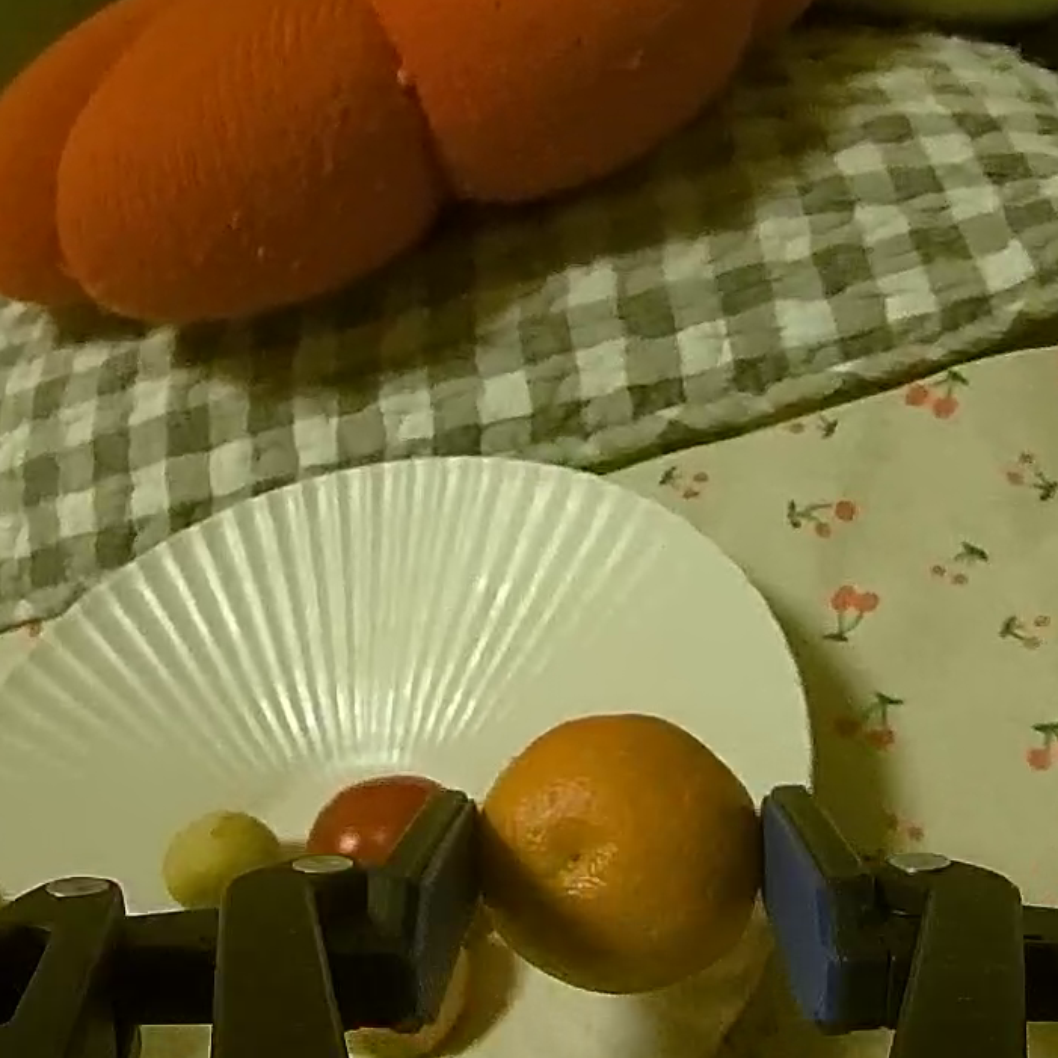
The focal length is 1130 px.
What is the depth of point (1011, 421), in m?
0.28
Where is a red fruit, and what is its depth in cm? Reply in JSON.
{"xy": [362, 818], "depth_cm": 21.2}
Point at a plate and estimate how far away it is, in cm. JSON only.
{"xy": [396, 615], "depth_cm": 27.8}
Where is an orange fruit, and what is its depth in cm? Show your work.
Position in the image: (622, 838)
Endpoints: (621, 716), (621, 992)
Apparent span = 992 − 716 = 276 px
Actual span ≈ 3.4 cm
Distance from the camera = focal length × actual span / apparent span = 1130 × 3.4 / 276 = 13.9 cm
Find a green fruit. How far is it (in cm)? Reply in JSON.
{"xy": [221, 845], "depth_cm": 22.7}
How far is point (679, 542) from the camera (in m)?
0.25
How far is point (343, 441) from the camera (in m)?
0.33
